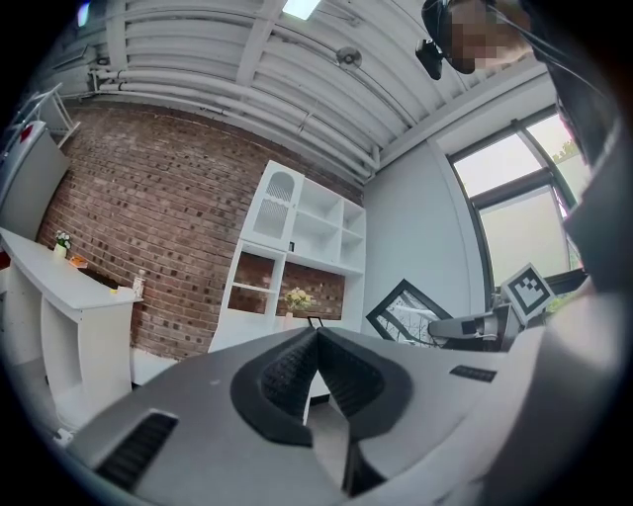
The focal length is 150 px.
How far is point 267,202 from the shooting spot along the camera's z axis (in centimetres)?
90.6

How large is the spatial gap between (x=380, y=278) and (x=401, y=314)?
1.29 meters

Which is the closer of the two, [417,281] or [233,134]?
[417,281]

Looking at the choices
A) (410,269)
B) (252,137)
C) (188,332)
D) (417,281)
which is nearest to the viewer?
(188,332)

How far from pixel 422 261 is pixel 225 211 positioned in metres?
1.64

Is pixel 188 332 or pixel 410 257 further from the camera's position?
pixel 410 257

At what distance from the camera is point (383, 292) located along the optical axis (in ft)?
4.37

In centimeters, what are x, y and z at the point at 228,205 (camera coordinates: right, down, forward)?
(-69.2, -37.7, 106.4)

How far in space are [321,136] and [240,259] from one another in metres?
1.58

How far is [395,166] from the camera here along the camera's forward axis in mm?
1587

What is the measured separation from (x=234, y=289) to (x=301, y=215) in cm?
71.6

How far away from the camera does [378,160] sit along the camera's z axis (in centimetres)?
156.4

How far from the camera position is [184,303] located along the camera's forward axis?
780 mm

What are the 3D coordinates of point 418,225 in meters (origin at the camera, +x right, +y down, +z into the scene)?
(0.931, -0.240, 1.187)

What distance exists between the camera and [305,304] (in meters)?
1.00

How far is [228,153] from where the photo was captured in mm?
1122

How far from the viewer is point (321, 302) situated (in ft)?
4.31

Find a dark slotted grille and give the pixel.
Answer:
(137, 450)
